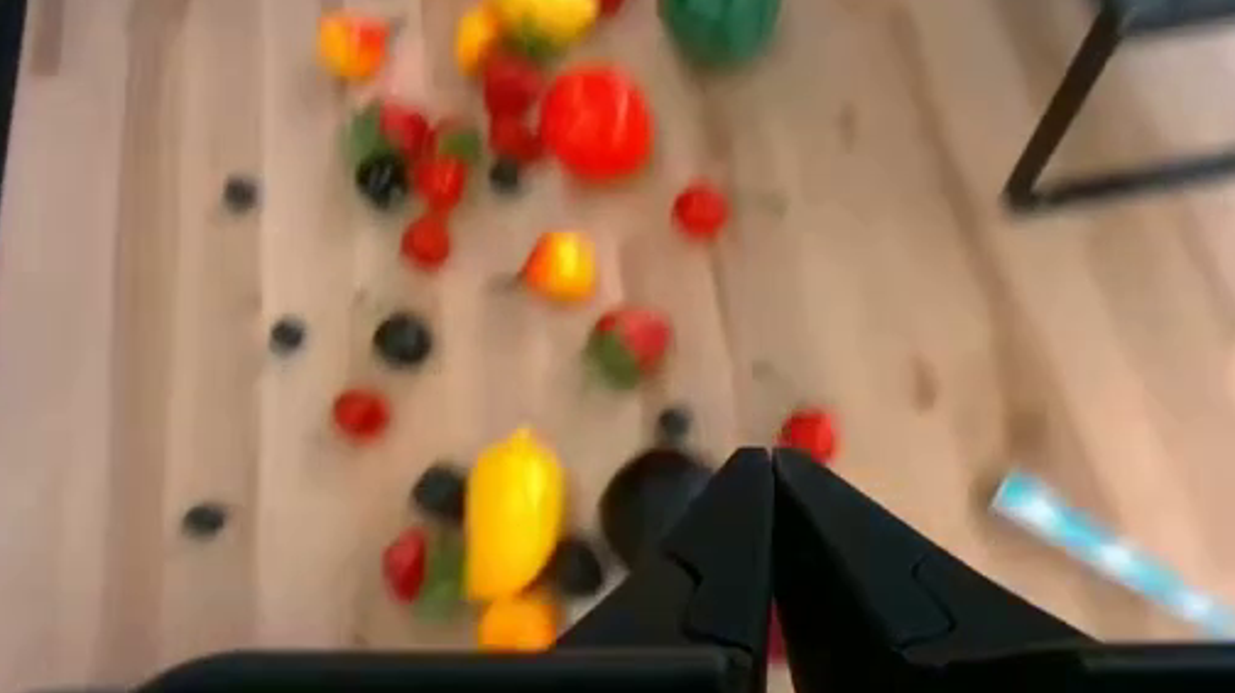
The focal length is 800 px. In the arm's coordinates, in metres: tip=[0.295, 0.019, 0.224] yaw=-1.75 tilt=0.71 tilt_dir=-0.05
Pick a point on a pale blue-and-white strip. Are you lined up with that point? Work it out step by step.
Pale blue-and-white strip: pixel (1106, 549)
Where the gripper would land if lowered straight down: (796, 596)
Error right in the picture ≈ 0.126 m
Error up in the picture ≈ 0.017 m
Picture right, in the arm's axes = (cos(yaw), sin(yaw)) = (cos(-1.75), sin(-1.75)) = (-0.178, -0.984)
Picture up, in the arm's axes = (-sin(yaw), cos(yaw)) = (0.984, -0.178)
Move = error right · picture right + error up · picture up = 0.126 · (-0.178, -0.984) + 0.017 · (0.984, -0.178) = (-0.006, -0.127) m
Goal = tip + move = (0.295, 0.019) + (-0.006, -0.127) = (0.289, -0.108) m
Length of the move = √((-0.006)² + (-0.127)²) = 0.127 m
Lined up (within 0.02 m)? 0.127 ≥ 0.02, so no
